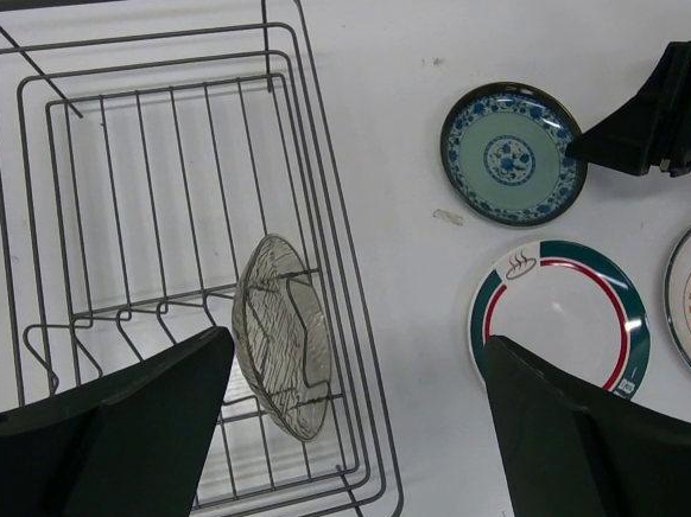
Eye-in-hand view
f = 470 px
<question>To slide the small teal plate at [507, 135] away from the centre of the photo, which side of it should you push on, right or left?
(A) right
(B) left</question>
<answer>(B) left</answer>
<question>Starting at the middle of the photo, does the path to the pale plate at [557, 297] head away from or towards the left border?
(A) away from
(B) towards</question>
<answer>(A) away from</answer>
